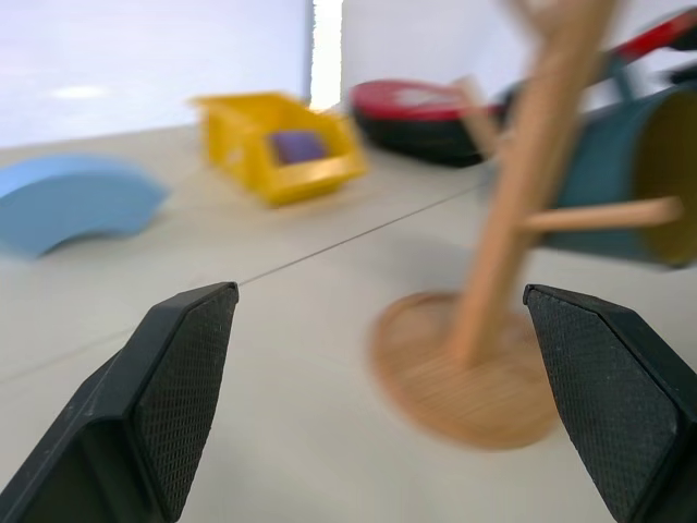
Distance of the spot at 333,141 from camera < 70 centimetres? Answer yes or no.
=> yes
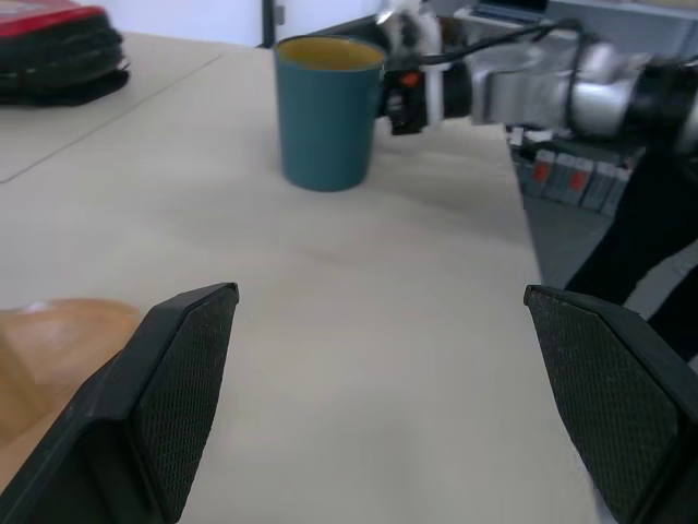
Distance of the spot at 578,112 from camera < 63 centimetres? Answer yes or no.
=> yes
